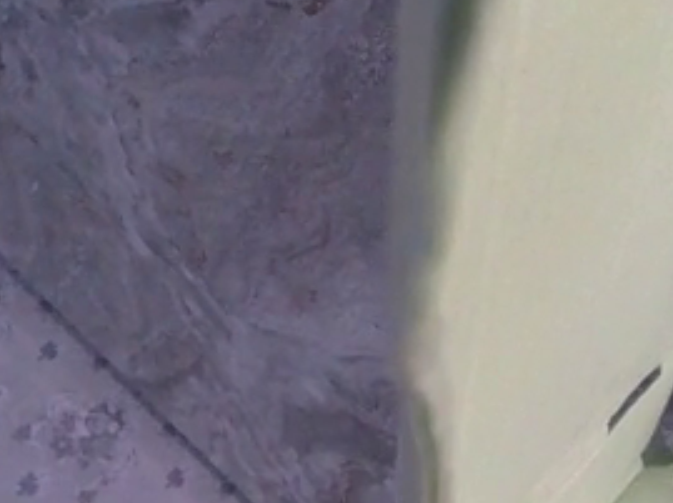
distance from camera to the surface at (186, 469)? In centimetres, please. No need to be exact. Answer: about 63cm
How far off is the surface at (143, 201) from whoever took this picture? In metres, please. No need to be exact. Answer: about 0.43m
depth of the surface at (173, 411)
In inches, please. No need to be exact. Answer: about 23in
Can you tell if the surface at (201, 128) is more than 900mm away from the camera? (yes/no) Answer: no
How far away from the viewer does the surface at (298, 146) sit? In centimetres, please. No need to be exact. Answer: about 32cm
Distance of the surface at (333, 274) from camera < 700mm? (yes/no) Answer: yes
